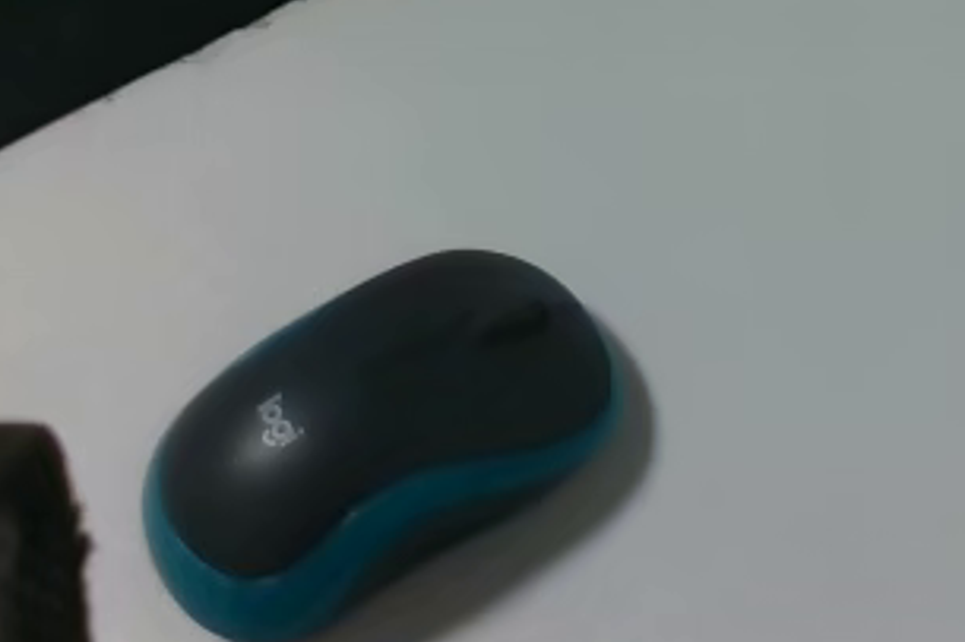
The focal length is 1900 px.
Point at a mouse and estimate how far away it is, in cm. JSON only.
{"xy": [390, 479], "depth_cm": 36.8}
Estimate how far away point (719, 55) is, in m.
0.468
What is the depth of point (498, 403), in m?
0.380
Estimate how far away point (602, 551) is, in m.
0.391
